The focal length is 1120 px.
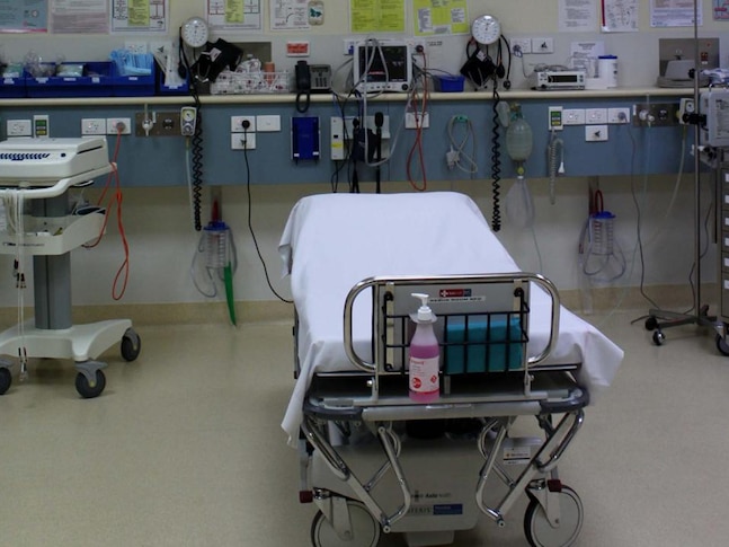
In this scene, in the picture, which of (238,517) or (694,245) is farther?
(694,245)

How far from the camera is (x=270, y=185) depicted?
5.59 m

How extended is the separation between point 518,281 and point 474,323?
0.15 metres

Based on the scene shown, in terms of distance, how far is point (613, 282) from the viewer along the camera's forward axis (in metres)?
5.88

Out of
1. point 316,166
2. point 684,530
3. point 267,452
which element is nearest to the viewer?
point 684,530

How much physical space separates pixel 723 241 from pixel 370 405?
9.50 ft

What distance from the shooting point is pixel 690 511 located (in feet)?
11.0

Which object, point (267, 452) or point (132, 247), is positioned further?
point (132, 247)

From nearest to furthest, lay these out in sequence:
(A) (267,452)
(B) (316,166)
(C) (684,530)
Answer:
(C) (684,530) → (A) (267,452) → (B) (316,166)

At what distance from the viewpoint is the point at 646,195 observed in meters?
5.81

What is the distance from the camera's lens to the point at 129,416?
4.32 metres

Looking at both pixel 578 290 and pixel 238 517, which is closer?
pixel 238 517

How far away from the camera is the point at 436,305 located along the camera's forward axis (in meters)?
2.65

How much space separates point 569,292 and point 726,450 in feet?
6.86

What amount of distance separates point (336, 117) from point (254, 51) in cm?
56

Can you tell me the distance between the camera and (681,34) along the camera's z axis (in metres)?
5.67

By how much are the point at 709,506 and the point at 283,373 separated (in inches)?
81.4

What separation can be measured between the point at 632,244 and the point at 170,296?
242 centimetres

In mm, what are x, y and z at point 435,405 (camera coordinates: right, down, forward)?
(169, 314, 2653)

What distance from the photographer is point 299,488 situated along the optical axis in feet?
11.6

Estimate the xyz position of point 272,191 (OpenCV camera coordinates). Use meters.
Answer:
(-0.47, -0.41, 5.63)

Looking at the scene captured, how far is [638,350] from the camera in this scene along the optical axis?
512cm

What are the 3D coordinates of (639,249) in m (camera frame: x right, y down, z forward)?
(1.45, -0.12, 5.86)
